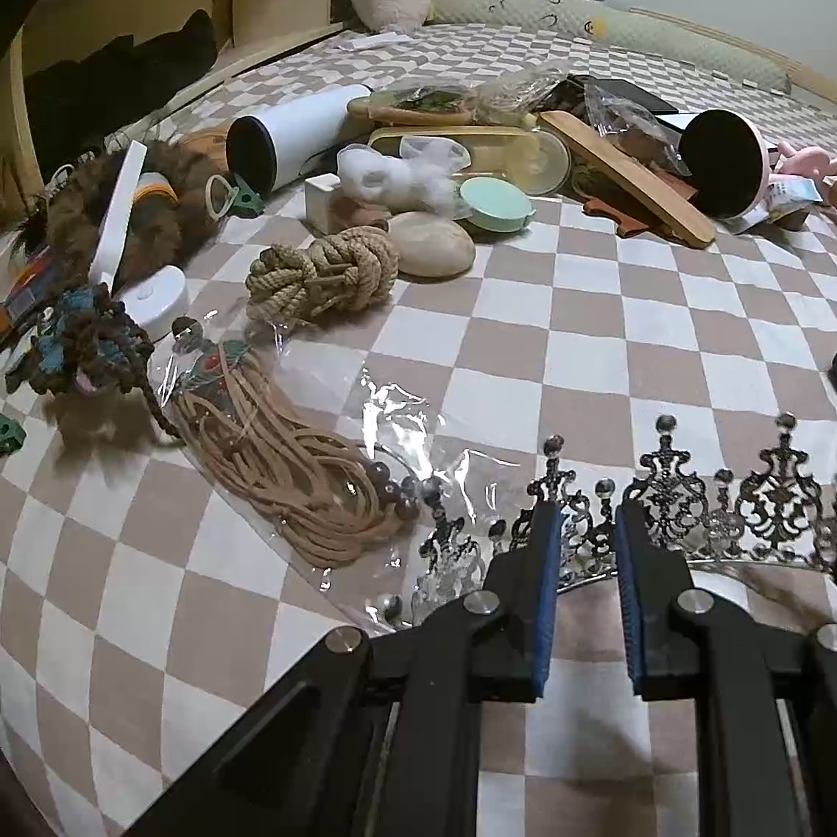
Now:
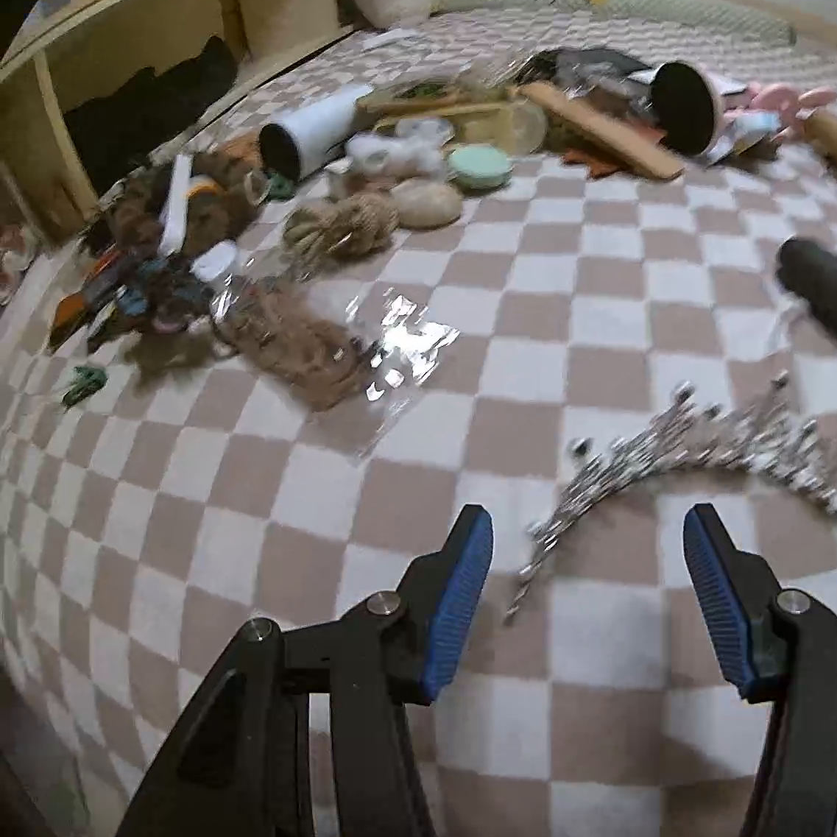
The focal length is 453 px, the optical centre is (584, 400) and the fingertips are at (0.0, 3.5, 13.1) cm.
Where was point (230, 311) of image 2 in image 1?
[179, 389]
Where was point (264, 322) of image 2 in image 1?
[230, 416]
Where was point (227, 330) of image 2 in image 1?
[174, 418]
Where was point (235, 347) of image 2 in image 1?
[183, 438]
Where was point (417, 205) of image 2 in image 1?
[423, 249]
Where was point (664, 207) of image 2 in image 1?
[706, 281]
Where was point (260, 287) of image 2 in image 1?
[223, 355]
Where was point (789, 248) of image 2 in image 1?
out of view
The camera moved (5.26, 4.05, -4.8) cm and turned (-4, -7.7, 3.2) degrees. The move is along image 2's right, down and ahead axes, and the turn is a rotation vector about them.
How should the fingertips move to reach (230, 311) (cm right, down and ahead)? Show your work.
Same point in image 1: (179, 389)
Lens distortion: too large to triangulate
Depth by eye ≈ 19.6 cm
Right of the camera ≈ -20.1 cm
Down from the camera ≈ -5.0 cm
From the fingertips = (right, down, depth) − fingertips = (-20.1, -5.0, 19.6) − (0.0, 3.5, 13.1) = (-20.1, -8.5, 6.5) cm
Between the fingers? no
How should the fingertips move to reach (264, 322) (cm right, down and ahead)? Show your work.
Same point in image 1: (230, 416)
Lens distortion: too large to triangulate
Depth by eye ≈ 19.4 cm
Right of the camera ≈ -16.9 cm
Down from the camera ≈ -4.1 cm
From the fingertips = (right, down, depth) − fingertips = (-16.9, -4.1, 19.4) − (0.0, 3.5, 13.1) = (-16.9, -7.6, 6.3) cm
Between the fingers? no
